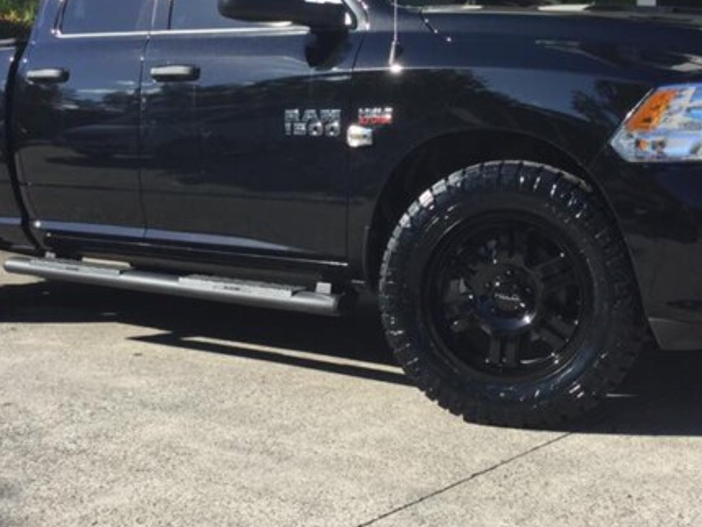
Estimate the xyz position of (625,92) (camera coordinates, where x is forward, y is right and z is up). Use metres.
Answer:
(3.59, 0.91, 0.57)

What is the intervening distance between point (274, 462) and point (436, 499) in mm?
617

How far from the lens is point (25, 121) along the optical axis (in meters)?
5.30

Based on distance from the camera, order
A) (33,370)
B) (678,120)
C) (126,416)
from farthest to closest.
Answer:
(33,370) → (126,416) → (678,120)

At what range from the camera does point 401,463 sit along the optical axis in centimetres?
364

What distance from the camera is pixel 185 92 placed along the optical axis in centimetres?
468

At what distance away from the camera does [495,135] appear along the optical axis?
4.00 meters

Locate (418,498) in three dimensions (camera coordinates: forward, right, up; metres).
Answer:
(3.33, 0.20, -0.70)

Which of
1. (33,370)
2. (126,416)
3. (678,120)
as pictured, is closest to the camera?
(678,120)

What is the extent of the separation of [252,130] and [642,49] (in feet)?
5.35

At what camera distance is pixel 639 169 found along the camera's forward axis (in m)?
3.58

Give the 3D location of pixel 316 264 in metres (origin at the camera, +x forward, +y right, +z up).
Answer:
(4.43, -0.14, 0.00)

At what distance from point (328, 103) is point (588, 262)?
1214 mm

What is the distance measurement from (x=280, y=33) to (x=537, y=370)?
5.65 ft

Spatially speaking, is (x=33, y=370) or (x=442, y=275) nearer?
(x=442, y=275)

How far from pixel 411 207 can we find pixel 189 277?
1.21 metres

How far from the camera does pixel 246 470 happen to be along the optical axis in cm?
358

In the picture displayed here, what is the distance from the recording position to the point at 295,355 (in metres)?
5.22

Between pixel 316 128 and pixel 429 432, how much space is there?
1.25 metres

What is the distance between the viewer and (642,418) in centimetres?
417

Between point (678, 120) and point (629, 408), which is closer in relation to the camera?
point (678, 120)

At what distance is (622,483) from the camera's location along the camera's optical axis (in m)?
3.44

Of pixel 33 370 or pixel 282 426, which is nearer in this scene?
pixel 282 426
